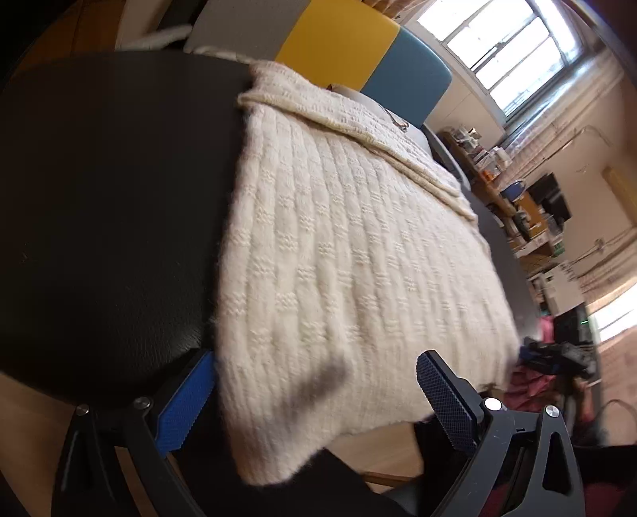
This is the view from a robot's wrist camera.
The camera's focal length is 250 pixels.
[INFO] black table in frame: YES
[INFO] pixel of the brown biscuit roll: brown biscuit roll not found
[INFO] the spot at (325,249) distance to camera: 15.6 cm
